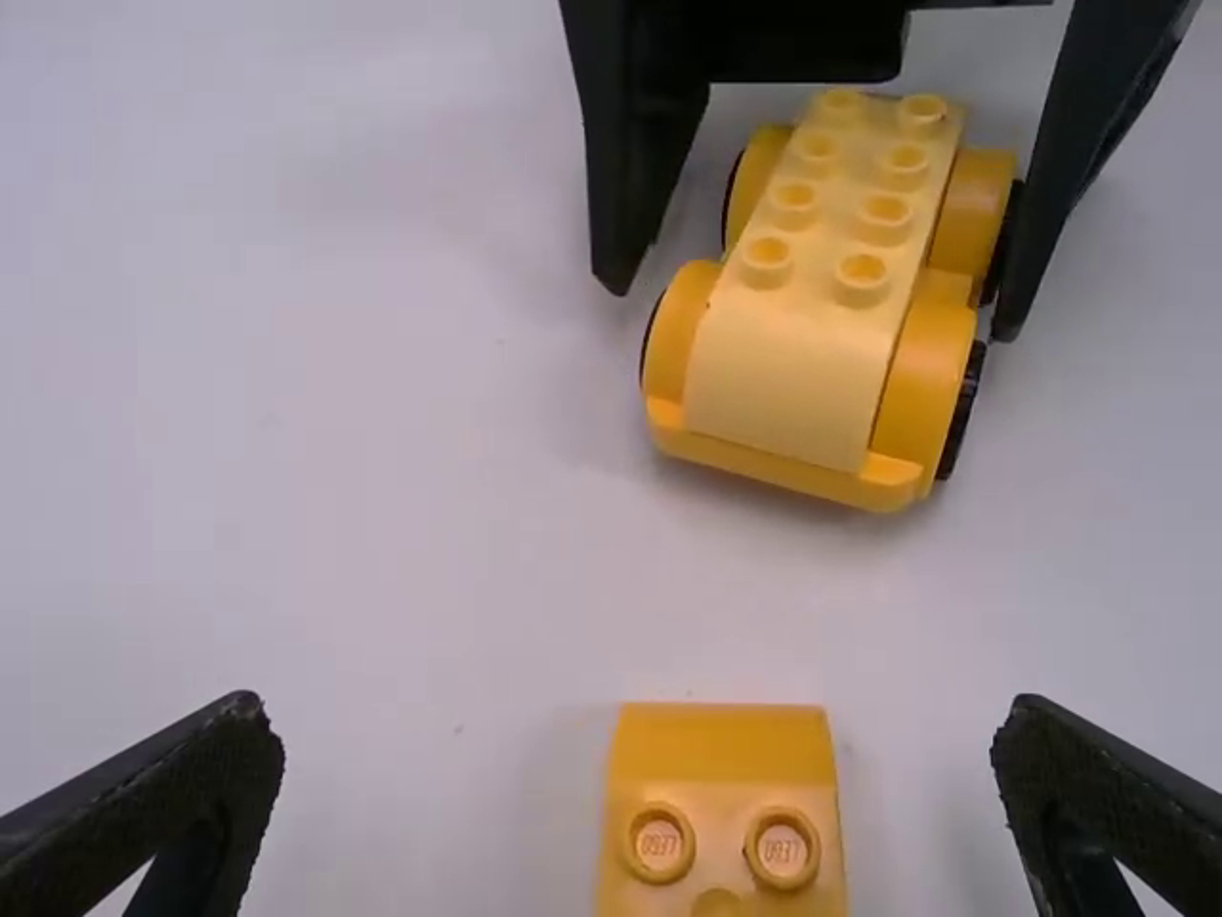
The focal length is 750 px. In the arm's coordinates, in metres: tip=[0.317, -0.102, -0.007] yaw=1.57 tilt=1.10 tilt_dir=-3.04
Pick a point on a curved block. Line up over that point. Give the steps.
Curved block: pixel (726, 812)
Where the gripper would land: (648, 760)
Offset right in the picture: about 0.011 m
Offset up in the picture: about -0.008 m
Picture right, in the arm's axes = (cos(yaw), sin(yaw)) = (cos(1.57), sin(1.57)) = (0.001, 1.000)
Picture up, in the arm's axes = (-sin(yaw), cos(yaw)) = (-1.000, 0.001)
Move = offset right * picture right + offset up * picture up = 0.011 * (0.001, 1.000) + (-0.008) * (-1.000, 0.001) = (0.008, 0.011) m
New position = tip + move = (0.317, -0.102) + (0.008, 0.011) = (0.325, -0.091) m
Length of the move = sqrt(0.008^2 + 0.011^2) = 0.014 m
Already lined up (within 0.02 m)? 0.014 < 0.02, so yes
